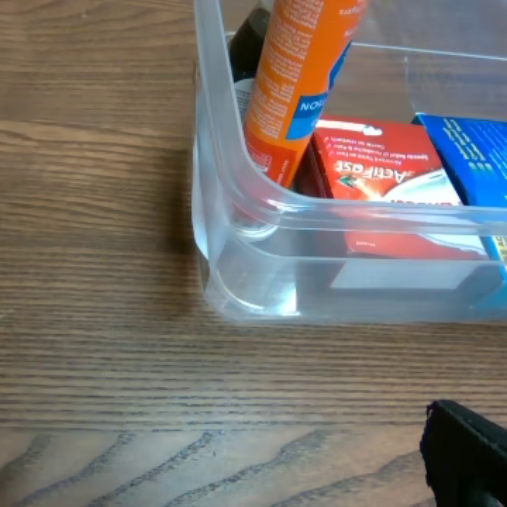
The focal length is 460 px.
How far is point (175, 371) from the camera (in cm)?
19.1
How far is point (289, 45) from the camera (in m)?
0.155
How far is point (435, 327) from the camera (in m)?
0.223
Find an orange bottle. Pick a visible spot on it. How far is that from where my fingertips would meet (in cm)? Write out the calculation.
Where the fingertips would meet: at (199, 417), depth ≈ 9.5 cm
Orange bottle: at (295, 78), depth ≈ 16.2 cm
Forward = object depth - fingertip depth = 16.2 - 9.5 = 6.7 cm
Right of the fingertips ≈ 3.3 cm
Down from the fingertips ≈ -9.6 cm
Straight-line distance = √(forward² + right² + down²) = √(6.7² + 3.3² + (-9.6)²) = 12.2 cm
